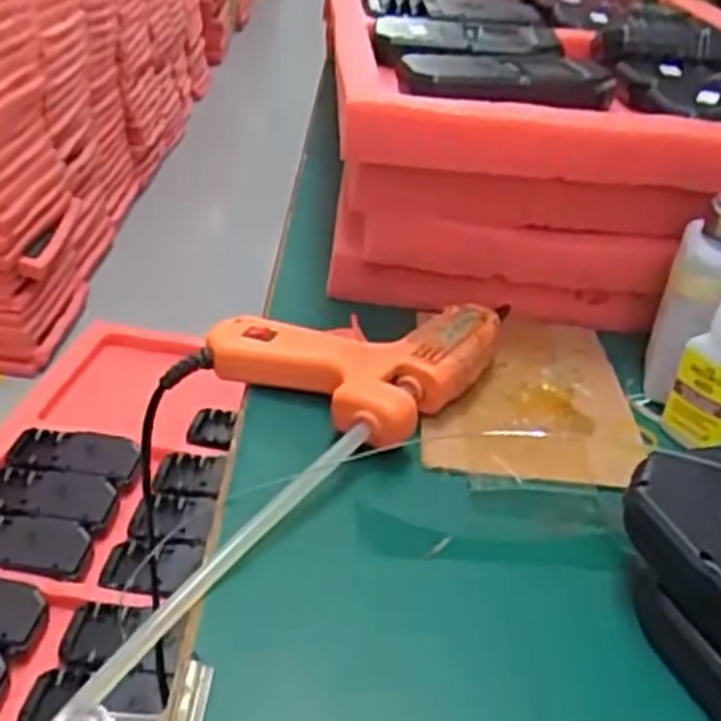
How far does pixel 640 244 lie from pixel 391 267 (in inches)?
5.27

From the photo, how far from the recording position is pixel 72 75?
2015mm

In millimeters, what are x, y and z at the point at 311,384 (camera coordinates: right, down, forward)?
(-23, 11, 418)

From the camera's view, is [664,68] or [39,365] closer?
[664,68]

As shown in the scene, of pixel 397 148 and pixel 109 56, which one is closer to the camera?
pixel 397 148

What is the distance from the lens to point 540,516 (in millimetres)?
370

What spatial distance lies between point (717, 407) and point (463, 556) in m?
0.143

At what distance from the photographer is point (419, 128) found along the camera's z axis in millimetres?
437

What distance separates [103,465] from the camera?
2.647 feet

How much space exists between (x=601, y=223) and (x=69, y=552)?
1.604 feet

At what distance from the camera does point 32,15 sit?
1.807m

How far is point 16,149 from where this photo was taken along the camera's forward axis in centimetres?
166.0

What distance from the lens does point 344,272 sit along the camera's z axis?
500 millimetres

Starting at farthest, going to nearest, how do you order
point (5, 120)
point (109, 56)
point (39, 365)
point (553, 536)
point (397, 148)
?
point (109, 56)
point (39, 365)
point (5, 120)
point (397, 148)
point (553, 536)

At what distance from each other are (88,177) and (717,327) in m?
1.982

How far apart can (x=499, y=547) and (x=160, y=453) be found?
0.540m

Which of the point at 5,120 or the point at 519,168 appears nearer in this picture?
the point at 519,168

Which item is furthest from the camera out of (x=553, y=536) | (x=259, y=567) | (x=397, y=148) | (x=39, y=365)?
(x=39, y=365)

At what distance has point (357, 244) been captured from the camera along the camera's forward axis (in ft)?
1.609

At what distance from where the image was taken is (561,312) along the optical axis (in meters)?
0.510

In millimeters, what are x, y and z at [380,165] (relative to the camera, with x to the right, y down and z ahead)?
(10, -96, 450)

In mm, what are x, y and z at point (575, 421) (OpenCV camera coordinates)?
(100, 29, 426)
